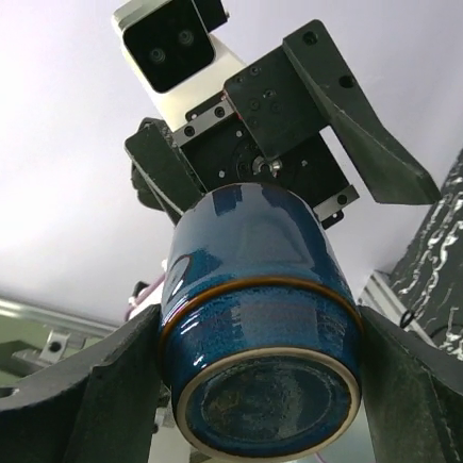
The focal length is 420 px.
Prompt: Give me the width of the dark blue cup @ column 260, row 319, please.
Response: roughly 5.8 centimeters

